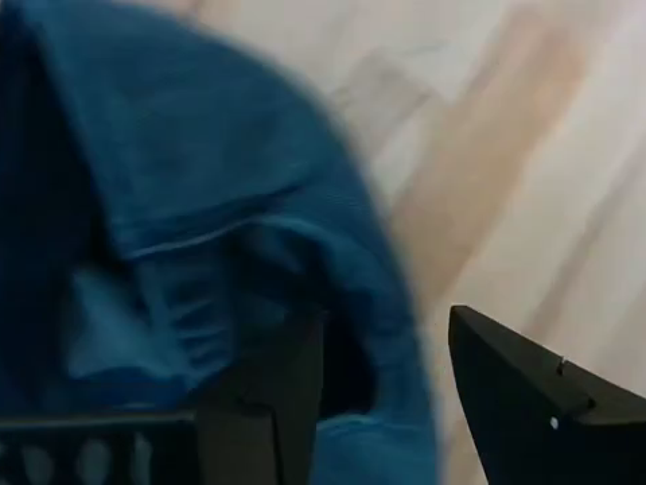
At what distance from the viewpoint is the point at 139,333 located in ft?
0.549

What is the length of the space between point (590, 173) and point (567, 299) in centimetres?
6.1

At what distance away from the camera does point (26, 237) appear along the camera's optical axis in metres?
0.156

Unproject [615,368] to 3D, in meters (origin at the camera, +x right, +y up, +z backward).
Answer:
(0.154, -0.066, -0.217)

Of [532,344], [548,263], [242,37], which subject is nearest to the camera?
[532,344]

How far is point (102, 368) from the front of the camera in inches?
6.67

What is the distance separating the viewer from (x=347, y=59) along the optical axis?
0.163m

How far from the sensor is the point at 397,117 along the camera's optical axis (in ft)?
0.559

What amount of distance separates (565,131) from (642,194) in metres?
0.054

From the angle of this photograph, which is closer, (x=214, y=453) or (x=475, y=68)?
(x=214, y=453)

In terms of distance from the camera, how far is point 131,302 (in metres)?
0.166

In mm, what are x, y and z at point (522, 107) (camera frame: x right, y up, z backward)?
(83, 56, -176)

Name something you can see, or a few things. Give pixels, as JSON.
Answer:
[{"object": "blue hat", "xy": [160, 202]}]

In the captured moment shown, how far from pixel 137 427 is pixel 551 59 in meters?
0.196

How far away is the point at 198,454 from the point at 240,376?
3.2 centimetres

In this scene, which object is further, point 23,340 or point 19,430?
point 23,340

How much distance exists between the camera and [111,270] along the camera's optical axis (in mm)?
165

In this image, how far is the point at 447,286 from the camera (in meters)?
0.192
